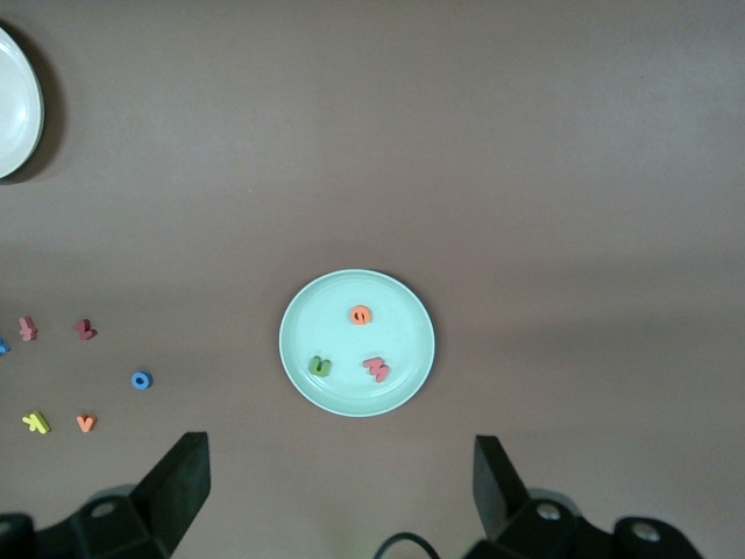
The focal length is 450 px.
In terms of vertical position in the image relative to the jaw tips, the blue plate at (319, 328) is further up.
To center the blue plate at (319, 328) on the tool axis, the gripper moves 5.8 cm to the left and 5.2 cm down.
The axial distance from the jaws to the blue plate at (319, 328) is 42.5 cm.
